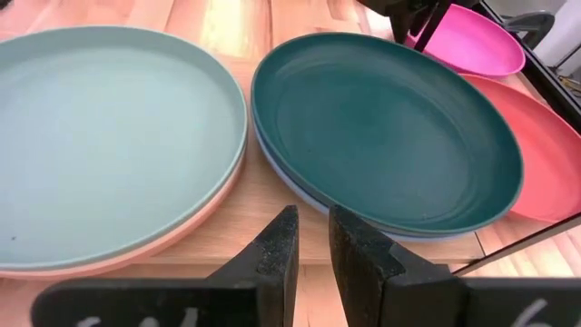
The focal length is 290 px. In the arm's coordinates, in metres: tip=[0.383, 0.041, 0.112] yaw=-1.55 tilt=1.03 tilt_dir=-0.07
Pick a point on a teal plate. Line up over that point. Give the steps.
Teal plate: pixel (390, 139)
Going straight down, the gripper lands at: (287, 275)
Error right in the picture: about 0.083 m
Error up in the picture: about 0.109 m
Picture right, in the arm's axes = (cos(yaw), sin(yaw)) = (cos(-1.55), sin(-1.55)) = (0.021, -1.000)
Picture up, in the arm's axes = (-sin(yaw), cos(yaw)) = (1.000, 0.021)
Move = error right * picture right + error up * picture up = 0.083 * (0.021, -1.000) + 0.109 * (1.000, 0.021) = (0.111, -0.081) m
New position = tip + move = (0.383, 0.041) + (0.111, -0.081) = (0.494, -0.040) m
Length of the move = sqrt(0.111^2 + (-0.081)^2) = 0.137 m
Lined up to begin with (within 0.02 m)? 0.137 >= 0.02, so no
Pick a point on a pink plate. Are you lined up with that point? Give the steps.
Pink plate: pixel (547, 139)
Going straight down, the gripper lands at: (287, 275)
Error right in the picture: about 0.305 m
Error up in the picture: about 0.175 m
Picture right, in the arm's axes = (cos(yaw), sin(yaw)) = (cos(-1.55), sin(-1.55)) = (0.021, -1.000)
Picture up, in the arm's axes = (-sin(yaw), cos(yaw)) = (1.000, 0.021)
Move = error right * picture right + error up * picture up = 0.305 * (0.021, -1.000) + 0.175 * (1.000, 0.021) = (0.181, -0.301) m
New position = tip + move = (0.383, 0.041) + (0.181, -0.301) = (0.564, -0.260) m
Length of the move = sqrt(0.181^2 + (-0.301)^2) = 0.351 m
Lined up (within 0.02 m)? 0.351 >= 0.02, so no
